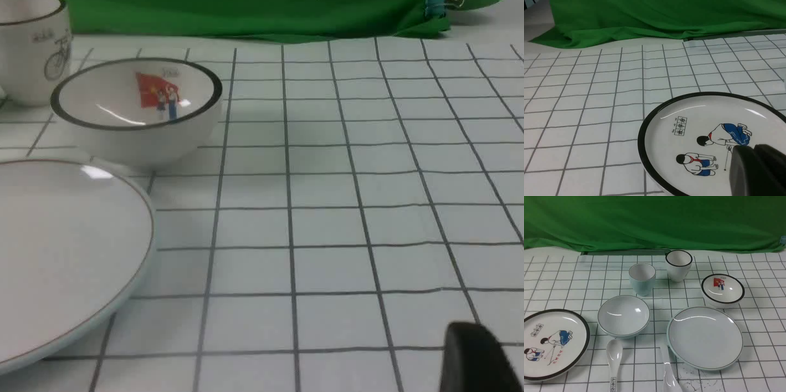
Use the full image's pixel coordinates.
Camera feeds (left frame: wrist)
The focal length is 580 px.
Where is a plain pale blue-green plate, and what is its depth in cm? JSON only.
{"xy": [11, 259], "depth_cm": 34.0}
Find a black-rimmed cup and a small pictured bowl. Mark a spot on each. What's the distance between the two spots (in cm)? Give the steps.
Black-rimmed cup: at (20, 48), depth ≈ 46.3 cm
Small pictured bowl: at (138, 112), depth ≈ 45.0 cm
Gap in the image plane ≈ 11.1 cm
Depth gap = 46.3 - 45.0 = 1.3 cm
Straight-line distance = √(gap in the image plane² + depth gap²) = √(11.1² + 1.3²) = 11.2 cm
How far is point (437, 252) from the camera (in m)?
0.367
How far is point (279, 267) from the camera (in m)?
0.351
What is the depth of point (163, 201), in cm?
40.1
